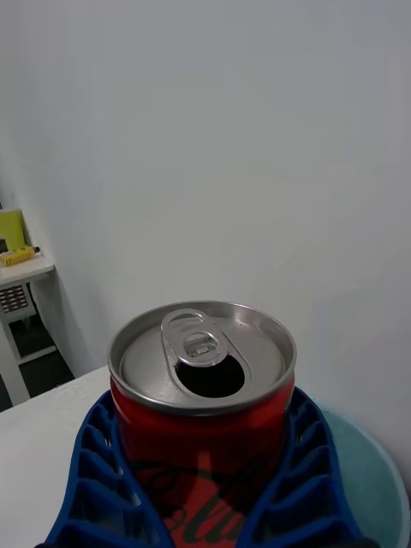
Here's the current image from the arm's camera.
Operator: For this image, determine the depth of the spot at pixel 328,390.
Robot: 31.3 cm
Operator: Checking: how far is the spot at pixel 238,165 from my camera right now?
Robot: 32.7 cm
Operator: Can you tell how far the spot at pixel 109,171 is from the camera?
Robot: 61.4 cm
Operator: The spot at pixel 345,230 is how far from the spot at pixel 48,334?
Robot: 311.2 cm
Operator: How far from the camera would you say the spot at pixel 388,114 is?
Robot: 20.1 cm
